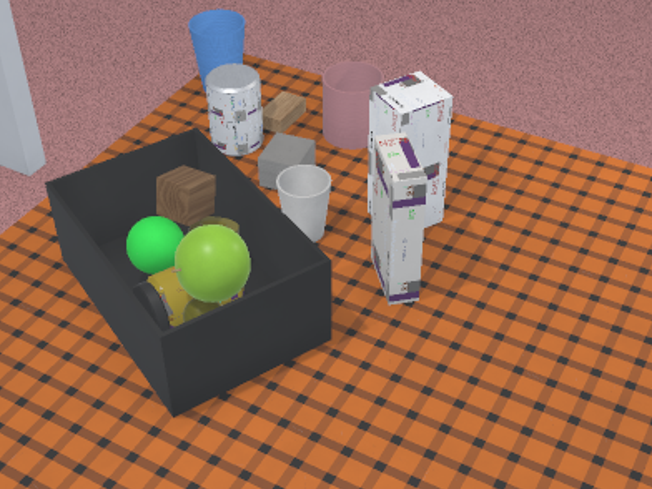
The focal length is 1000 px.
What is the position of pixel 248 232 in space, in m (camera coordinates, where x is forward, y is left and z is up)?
(1.212, 0.094, 0.016)

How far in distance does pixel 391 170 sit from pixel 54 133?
1.836 m

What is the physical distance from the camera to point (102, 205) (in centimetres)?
122.0

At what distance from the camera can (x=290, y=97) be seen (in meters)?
1.468

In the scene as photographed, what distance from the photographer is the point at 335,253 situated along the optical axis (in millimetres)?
1243

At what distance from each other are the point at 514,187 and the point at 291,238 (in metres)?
0.378

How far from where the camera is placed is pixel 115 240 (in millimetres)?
1261

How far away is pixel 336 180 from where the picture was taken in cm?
135.6

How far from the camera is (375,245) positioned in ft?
3.941

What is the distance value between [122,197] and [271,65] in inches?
17.74

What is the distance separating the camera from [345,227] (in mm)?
1281

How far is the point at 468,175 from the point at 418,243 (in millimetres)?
274

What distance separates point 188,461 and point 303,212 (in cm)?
34.7

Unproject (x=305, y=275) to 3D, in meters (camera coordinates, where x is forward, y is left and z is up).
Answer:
(1.043, 0.022, -0.032)

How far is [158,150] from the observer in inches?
48.15

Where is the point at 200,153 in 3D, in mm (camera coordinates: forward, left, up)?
(1251, 158, 114)

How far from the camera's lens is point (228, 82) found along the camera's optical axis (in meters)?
1.341
